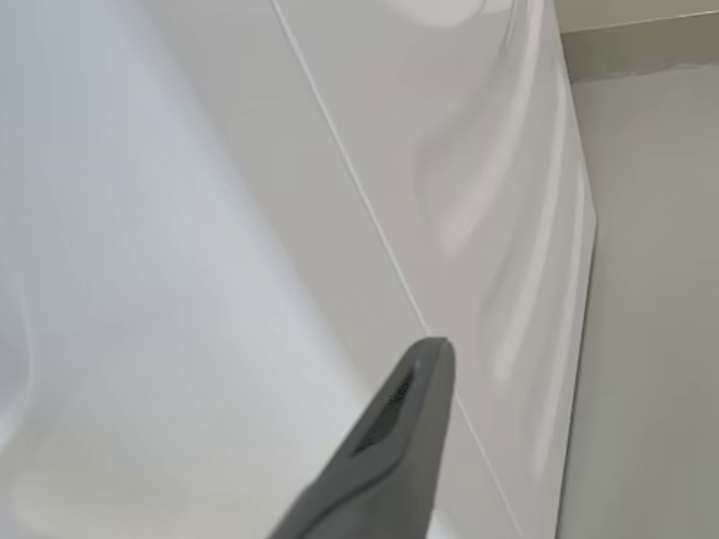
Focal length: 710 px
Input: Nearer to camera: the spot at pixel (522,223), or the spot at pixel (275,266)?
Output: The spot at pixel (275,266), it seems.
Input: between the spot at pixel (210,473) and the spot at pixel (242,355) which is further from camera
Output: It's the spot at pixel (210,473).
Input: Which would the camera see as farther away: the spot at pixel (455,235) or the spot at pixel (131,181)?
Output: The farther one is the spot at pixel (455,235).
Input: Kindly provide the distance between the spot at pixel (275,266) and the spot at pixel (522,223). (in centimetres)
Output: Estimated: 24.7 cm.
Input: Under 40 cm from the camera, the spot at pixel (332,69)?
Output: Yes
